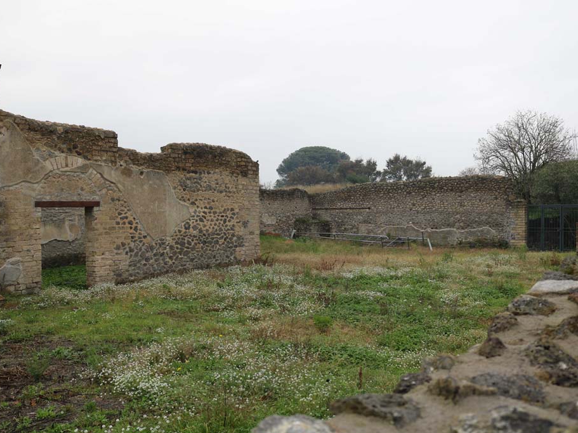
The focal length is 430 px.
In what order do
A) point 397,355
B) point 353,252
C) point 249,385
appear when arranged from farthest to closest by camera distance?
1. point 353,252
2. point 397,355
3. point 249,385

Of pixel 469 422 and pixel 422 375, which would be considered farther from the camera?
pixel 422 375

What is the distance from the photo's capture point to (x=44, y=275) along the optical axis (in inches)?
431

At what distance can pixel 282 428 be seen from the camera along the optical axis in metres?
1.67

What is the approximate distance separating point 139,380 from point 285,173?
6514cm

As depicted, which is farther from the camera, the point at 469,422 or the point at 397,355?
the point at 397,355

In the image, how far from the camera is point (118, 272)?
393 inches

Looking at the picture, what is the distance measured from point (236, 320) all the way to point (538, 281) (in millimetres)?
4254

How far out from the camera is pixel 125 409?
3.76 meters

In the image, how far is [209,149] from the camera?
12244mm

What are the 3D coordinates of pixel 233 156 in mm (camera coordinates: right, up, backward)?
(-1646, 1779, -12907)

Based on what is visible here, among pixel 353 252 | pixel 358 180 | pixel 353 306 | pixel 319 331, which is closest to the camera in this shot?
pixel 319 331

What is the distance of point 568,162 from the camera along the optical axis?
18411mm

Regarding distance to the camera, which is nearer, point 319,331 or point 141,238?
point 319,331

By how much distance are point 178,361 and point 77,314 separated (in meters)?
3.15

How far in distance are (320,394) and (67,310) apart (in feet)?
17.8

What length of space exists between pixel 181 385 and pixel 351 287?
215 inches

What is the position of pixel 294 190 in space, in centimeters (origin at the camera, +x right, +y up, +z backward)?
(27, 138, -2290)

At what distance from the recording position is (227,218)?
12.7 m

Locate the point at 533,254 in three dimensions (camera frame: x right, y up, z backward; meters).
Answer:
(8.18, -1.28, -14.33)

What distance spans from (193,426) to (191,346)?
74.2 inches

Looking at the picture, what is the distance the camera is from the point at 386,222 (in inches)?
826

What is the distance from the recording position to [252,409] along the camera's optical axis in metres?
3.67
